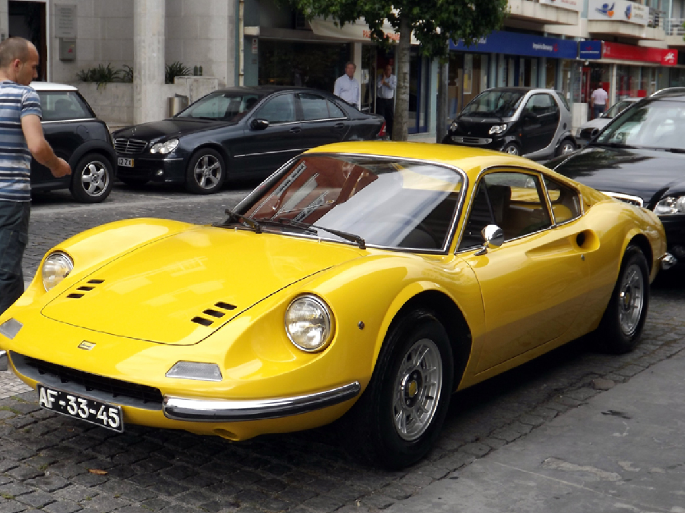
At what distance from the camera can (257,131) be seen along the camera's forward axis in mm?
14557

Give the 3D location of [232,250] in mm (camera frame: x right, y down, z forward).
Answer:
(-531, -29, 4673)

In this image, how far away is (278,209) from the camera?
526cm

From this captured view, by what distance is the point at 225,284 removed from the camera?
424 centimetres

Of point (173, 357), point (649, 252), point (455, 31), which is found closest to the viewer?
point (173, 357)

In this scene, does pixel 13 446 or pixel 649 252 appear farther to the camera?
pixel 649 252

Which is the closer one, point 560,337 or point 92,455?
point 92,455

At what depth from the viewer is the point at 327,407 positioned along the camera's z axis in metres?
3.86

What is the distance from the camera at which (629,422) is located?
505 centimetres

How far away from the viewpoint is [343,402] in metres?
3.90

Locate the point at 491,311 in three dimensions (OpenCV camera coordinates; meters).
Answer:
(0.73, 0.27, 4.74)

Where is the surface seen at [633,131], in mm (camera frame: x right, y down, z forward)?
(2833, -1220, 9534)

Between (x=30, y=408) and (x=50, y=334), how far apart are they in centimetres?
92

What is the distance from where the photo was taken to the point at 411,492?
4.07 meters

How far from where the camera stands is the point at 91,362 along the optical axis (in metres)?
3.89

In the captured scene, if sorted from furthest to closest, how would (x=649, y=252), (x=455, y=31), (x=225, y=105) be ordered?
(x=455, y=31)
(x=225, y=105)
(x=649, y=252)

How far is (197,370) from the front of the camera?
3759mm

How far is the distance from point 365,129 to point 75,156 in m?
5.37

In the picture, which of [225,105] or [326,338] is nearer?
[326,338]

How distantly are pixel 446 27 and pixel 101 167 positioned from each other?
32.3 ft

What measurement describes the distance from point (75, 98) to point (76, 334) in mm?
9223

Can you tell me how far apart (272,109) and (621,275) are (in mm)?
9628

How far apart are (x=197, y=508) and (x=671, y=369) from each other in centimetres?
345
